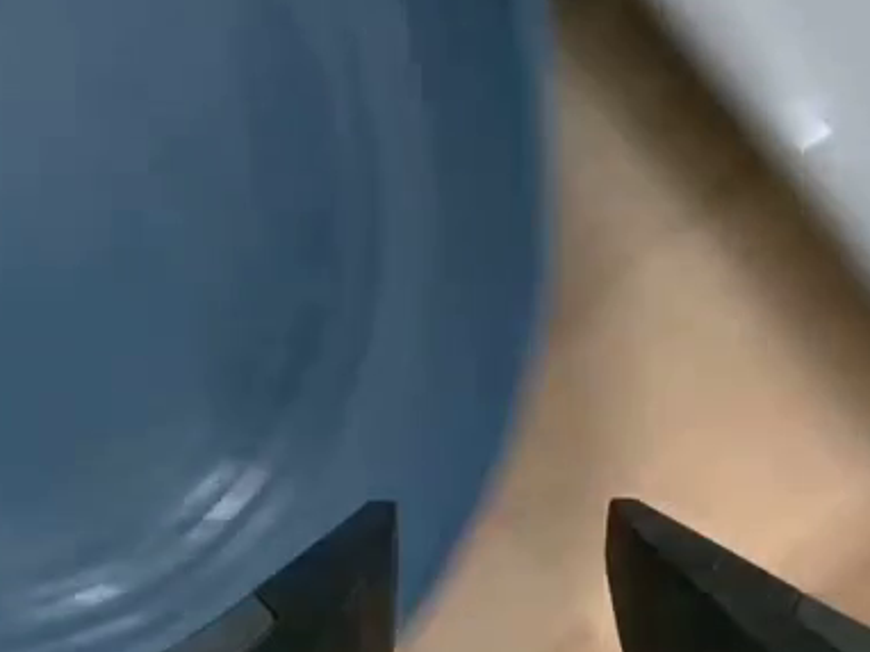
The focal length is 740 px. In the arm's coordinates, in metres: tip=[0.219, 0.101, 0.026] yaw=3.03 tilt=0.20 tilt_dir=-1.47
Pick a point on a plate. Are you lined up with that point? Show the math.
Plate: at (53, 288)
Going straight down, the gripper lands at: (504, 474)
Error right in the image: about -0.086 m
Error up in the image: about 0.038 m
Image right, in the arm's axes = (cos(yaw), sin(yaw)) = (cos(3.03), sin(3.03)) = (-0.994, 0.111)
Image up, in the arm's axes = (-sin(yaw), cos(yaw)) = (-0.111, -0.994)
Move = error right * image right + error up * image up = -0.086 * (-0.994, 0.111) + 0.038 * (-0.111, -0.994) = (0.081, -0.047) m
Goal = tip + move = (0.219, 0.101) + (0.081, -0.047) = (0.300, 0.054) m
Length of the move = sqrt(0.081^2 + (-0.047)^2) = 0.094 m
Lined up (within 0.02 m)? 0.094 >= 0.02, so no
